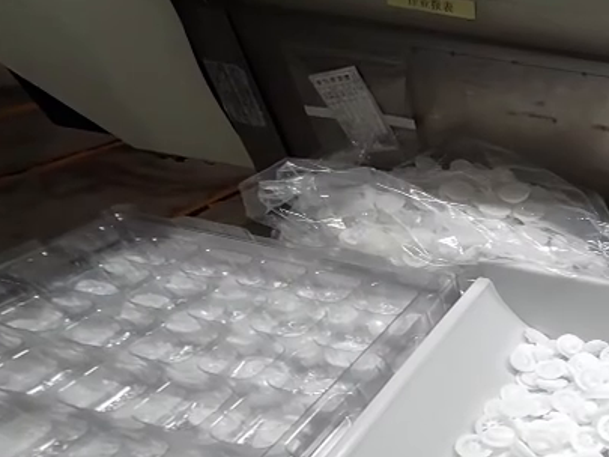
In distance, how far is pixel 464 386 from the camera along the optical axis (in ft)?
1.13

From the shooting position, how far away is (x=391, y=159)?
0.57 m

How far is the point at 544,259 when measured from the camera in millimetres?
384

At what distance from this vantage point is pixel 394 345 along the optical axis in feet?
1.28

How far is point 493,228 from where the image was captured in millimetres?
396

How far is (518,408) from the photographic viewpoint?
32.3 cm

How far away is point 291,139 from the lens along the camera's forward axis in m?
0.65

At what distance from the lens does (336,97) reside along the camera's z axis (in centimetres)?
58.0

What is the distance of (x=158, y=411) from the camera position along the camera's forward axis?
37.7cm
